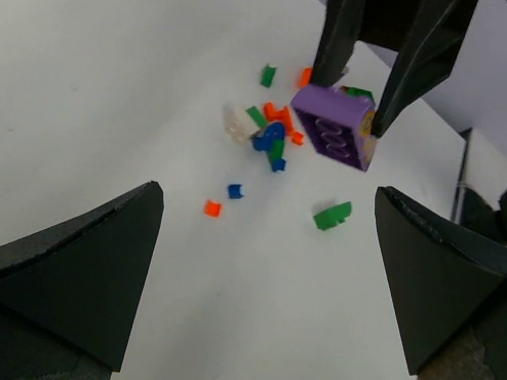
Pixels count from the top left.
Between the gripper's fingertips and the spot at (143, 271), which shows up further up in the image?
the gripper's fingertips
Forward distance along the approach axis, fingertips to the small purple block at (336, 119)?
1.5 inches
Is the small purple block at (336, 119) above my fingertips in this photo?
yes
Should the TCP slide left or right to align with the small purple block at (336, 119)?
right
